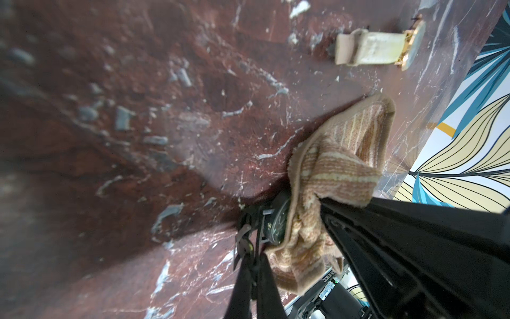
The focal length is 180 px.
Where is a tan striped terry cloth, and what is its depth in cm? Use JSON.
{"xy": [337, 162], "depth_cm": 10.3}
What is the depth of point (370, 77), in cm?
13.8
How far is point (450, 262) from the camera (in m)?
0.067
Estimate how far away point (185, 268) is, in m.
0.104
